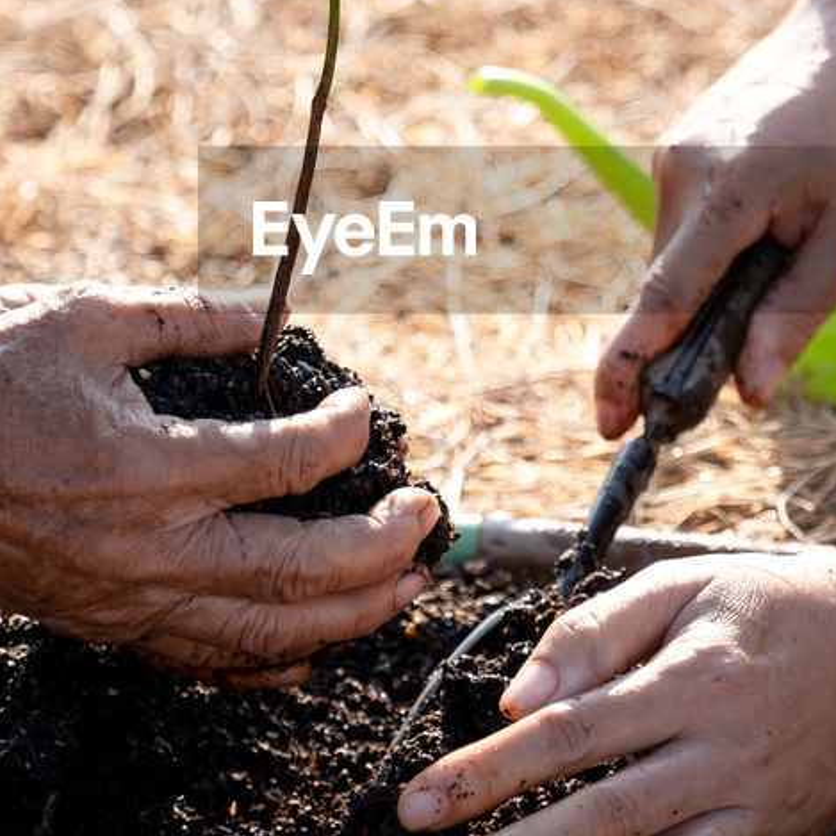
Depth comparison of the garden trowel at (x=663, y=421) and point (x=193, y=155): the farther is point (x=193, y=155).
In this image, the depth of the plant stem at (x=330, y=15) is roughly 72.0 centimeters.
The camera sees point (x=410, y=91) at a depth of 140.4 centimeters.
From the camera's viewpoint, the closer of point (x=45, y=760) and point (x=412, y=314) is point (x=45, y=760).
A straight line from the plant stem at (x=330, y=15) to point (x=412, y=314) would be 48.7 centimeters long.
